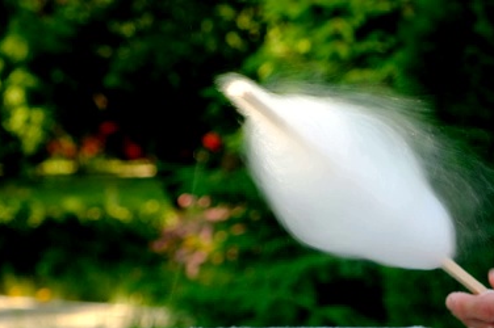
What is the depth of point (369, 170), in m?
1.46
